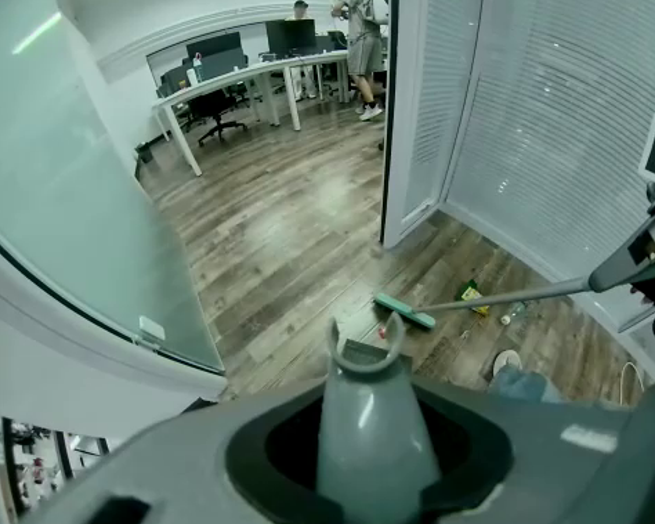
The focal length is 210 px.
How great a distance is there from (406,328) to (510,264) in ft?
2.146

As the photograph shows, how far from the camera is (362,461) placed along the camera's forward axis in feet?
0.183

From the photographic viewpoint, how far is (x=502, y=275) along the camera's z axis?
2.525 feet

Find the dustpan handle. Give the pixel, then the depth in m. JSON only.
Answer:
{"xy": [371, 409], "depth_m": 0.070}

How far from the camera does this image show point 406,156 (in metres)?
0.619

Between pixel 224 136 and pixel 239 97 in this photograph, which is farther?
pixel 239 97

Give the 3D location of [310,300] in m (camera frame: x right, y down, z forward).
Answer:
(-0.072, 0.158, 0.849)

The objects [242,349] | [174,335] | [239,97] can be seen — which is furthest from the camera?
[239,97]

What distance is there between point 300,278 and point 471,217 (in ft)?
3.106

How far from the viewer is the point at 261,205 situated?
1.326 m

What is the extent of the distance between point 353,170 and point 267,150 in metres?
1.018

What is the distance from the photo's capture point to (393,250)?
0.950 metres

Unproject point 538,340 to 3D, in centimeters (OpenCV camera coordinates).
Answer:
(84.7, 31.4, 55.8)

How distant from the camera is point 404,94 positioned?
46.1 centimetres

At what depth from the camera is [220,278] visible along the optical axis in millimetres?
1000

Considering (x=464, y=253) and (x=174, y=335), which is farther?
(x=464, y=253)

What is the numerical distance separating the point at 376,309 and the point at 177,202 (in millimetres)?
1820

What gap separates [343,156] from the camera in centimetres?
162.4
